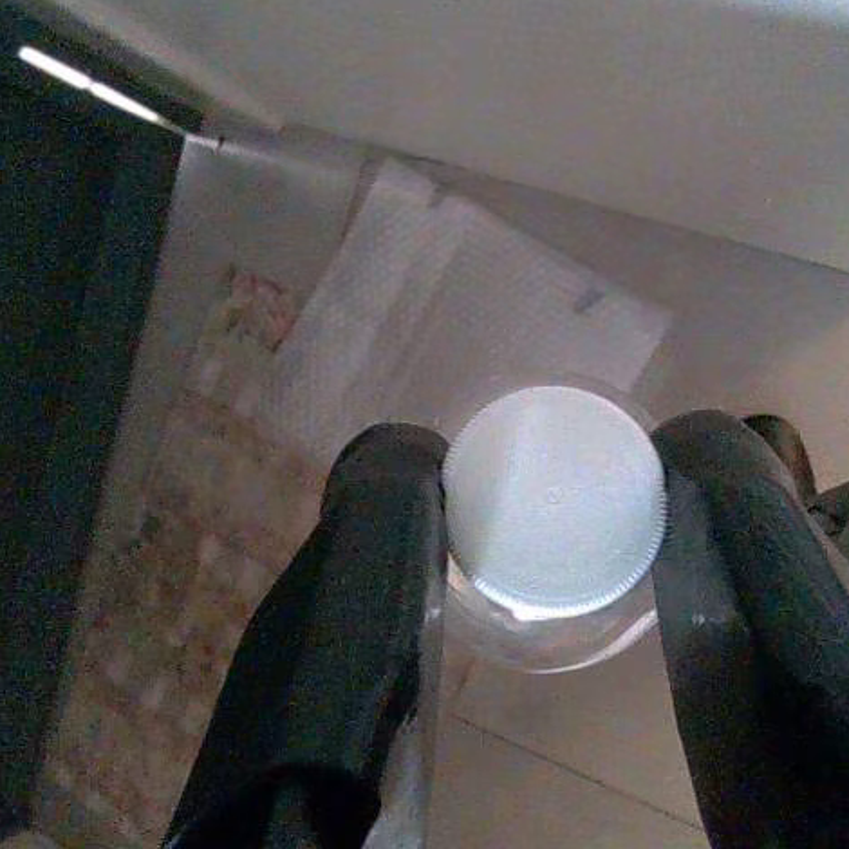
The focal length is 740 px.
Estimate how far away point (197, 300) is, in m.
0.717
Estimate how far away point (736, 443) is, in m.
0.086
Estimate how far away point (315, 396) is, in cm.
68.6
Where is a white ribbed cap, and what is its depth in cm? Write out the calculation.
Location: (555, 492)
Edge pixels: (546, 388), (565, 616)
Span in pixels = √((565 - 546)² + (616 - 388)²) = 229 px
Real span ≈ 2.8 cm
Depth = focal length · real span / span in pixels = 740 · 2.8 / 229 = 9.0 cm
